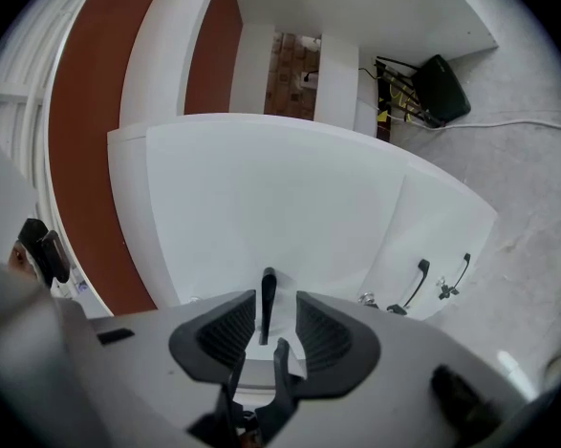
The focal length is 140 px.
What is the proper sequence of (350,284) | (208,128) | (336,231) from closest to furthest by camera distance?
(208,128) → (336,231) → (350,284)

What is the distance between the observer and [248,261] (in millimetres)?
100

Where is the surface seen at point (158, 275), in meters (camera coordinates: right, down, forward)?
(-0.144, 0.062, 0.134)

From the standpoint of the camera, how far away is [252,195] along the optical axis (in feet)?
0.269

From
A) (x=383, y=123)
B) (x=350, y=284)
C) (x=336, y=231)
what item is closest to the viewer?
(x=336, y=231)

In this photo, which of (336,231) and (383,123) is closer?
(336,231)

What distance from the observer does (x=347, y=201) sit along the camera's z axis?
0.287 ft

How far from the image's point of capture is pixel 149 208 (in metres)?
0.101

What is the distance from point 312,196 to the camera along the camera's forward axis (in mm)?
85

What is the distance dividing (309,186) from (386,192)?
0.189 ft

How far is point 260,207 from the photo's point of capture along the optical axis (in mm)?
85

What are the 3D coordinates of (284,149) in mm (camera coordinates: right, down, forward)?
(2, -41, 73)

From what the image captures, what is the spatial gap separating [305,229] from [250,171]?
0.162 feet

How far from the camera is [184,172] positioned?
0.074 meters

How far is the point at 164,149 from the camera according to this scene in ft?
0.219

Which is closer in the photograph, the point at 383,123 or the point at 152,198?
the point at 152,198

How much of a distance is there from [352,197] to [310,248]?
4.4cm

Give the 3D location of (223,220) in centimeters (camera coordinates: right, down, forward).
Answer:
(-3.6, -0.2, 8.7)

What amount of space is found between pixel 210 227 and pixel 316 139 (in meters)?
0.084

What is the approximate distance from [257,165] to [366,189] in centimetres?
7.0

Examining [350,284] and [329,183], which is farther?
[350,284]

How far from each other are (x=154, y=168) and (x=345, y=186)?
123 millimetres

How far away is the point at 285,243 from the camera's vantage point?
0.096 meters
